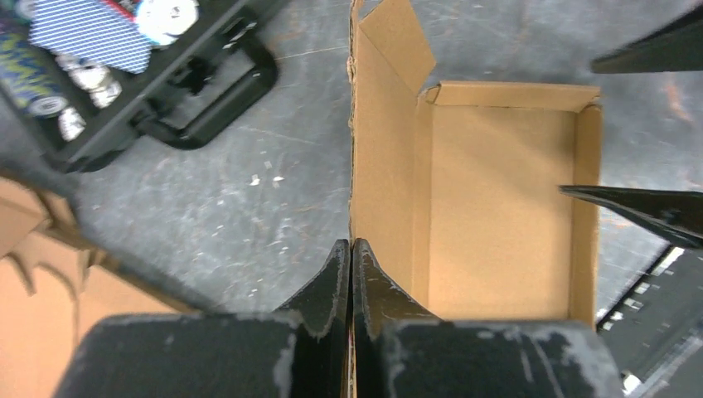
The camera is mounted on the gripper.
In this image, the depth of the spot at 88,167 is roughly 0.35 m.
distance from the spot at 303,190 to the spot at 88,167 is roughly 0.21 m
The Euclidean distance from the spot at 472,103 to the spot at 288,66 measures 0.18 m.
